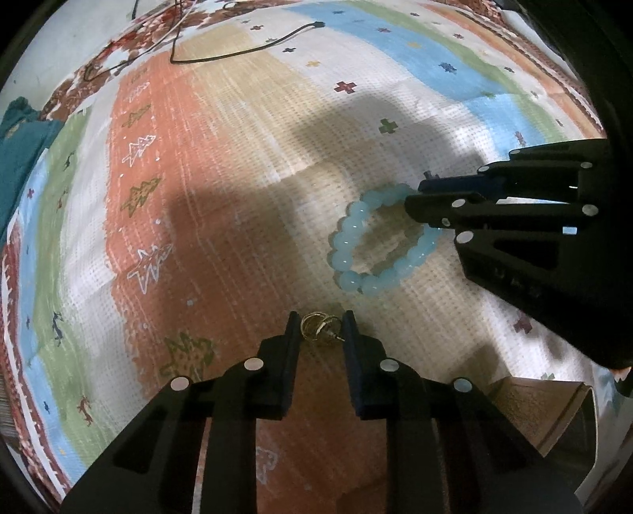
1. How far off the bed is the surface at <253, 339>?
0.0 centimetres
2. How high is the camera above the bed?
12.5 centimetres
